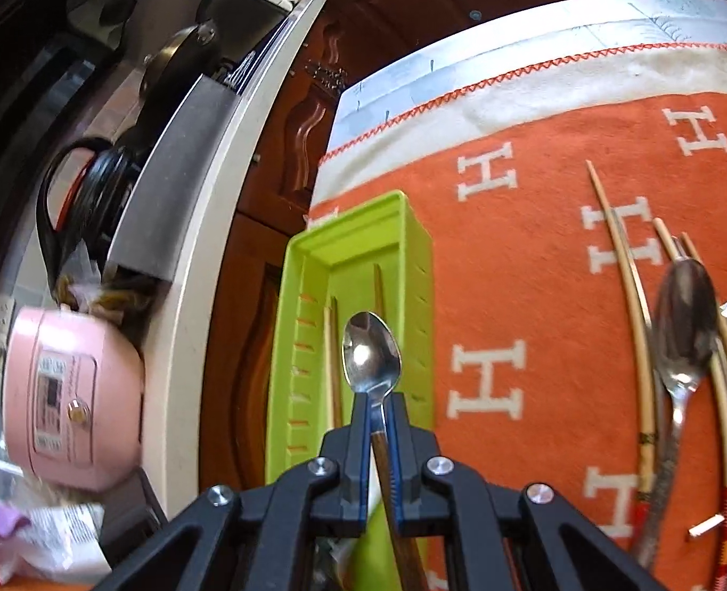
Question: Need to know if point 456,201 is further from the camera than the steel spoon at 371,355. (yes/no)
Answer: Yes.

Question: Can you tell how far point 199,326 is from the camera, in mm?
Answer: 303 mm.

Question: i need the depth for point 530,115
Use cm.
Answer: 20.0 cm.

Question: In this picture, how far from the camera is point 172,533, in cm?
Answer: 4.8 cm.

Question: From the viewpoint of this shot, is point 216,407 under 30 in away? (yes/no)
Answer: Yes.

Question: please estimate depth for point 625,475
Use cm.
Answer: 10.3 cm.

